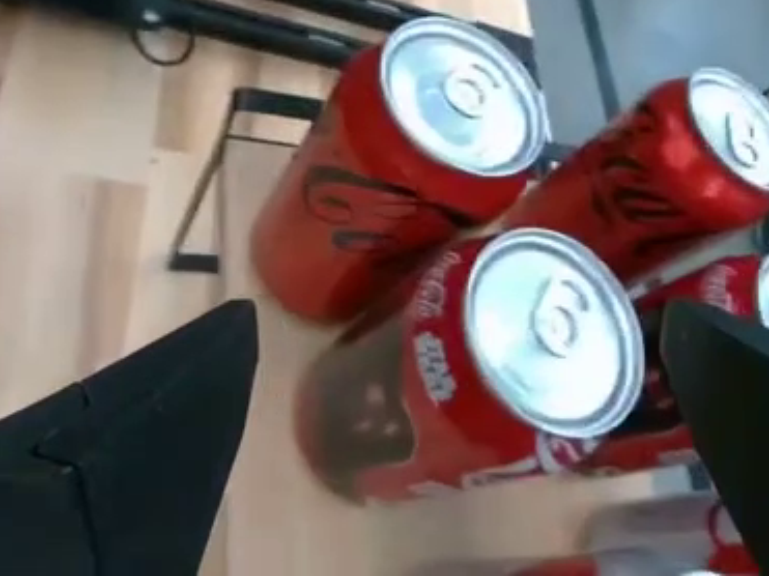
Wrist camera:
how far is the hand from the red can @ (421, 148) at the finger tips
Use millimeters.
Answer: around 77 mm
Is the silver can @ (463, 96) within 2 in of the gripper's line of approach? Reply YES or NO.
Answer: YES
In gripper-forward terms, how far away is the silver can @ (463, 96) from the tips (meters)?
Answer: around 0.096 m
